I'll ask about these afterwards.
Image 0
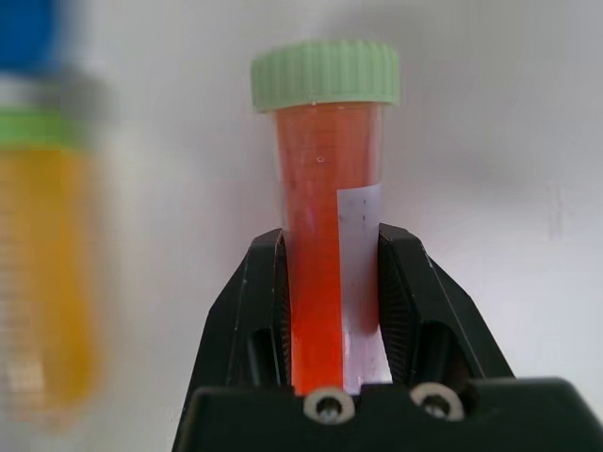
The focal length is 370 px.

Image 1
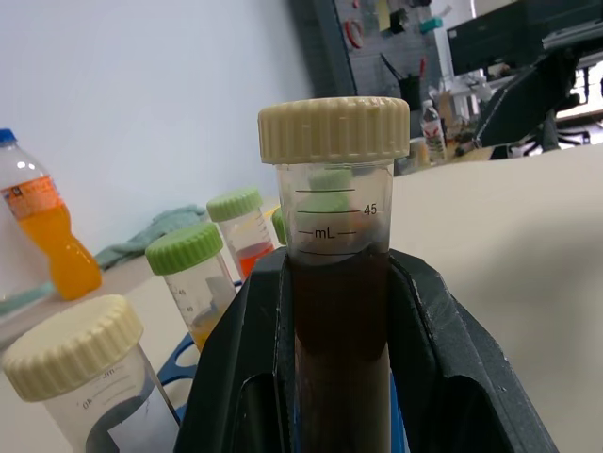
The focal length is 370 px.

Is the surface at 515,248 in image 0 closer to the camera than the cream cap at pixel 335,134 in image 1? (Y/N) N
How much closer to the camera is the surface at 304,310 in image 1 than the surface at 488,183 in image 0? 1.1 inches
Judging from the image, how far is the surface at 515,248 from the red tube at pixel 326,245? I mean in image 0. ~2.8 inches
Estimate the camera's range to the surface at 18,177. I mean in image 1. ~19.7 inches
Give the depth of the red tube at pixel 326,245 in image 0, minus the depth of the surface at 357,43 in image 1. -44.0 inches
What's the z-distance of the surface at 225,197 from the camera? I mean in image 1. ~9.2 inches
